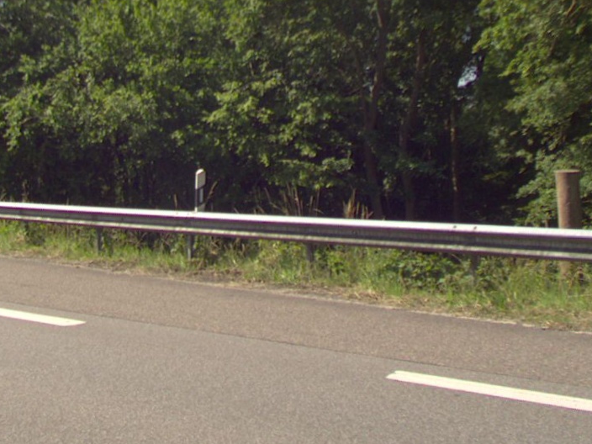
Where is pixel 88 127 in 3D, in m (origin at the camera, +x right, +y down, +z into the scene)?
(-6.09, -2.68, 24.02)

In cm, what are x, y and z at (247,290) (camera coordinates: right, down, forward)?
(-57, 76, 967)

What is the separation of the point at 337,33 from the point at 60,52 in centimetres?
839

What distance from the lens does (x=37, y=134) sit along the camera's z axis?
25420 millimetres

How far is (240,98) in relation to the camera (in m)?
25.5

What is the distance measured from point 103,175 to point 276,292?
1779cm

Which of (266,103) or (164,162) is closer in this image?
(164,162)

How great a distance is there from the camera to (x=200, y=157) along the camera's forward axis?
2562 centimetres

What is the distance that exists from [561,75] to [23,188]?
16.0 metres

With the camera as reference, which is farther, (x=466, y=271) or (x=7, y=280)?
(x=7, y=280)

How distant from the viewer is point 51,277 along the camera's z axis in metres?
10.5

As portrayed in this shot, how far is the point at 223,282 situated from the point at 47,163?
56.9 ft

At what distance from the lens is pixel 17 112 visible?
2298 cm

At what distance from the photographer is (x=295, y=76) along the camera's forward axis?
27.1 meters

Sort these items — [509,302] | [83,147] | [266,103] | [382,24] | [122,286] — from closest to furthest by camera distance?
[509,302] → [122,286] → [83,147] → [266,103] → [382,24]

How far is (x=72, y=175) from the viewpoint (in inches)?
1021

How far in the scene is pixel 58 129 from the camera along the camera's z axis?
2326 cm

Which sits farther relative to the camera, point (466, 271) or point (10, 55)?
point (10, 55)

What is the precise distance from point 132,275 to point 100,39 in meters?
18.4

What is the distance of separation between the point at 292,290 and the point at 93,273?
9.77 feet

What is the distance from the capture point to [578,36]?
67.0 feet

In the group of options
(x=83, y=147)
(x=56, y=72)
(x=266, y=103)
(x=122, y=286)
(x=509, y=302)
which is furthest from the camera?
(x=266, y=103)

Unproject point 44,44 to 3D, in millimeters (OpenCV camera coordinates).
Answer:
(-8254, -5641, 26414)
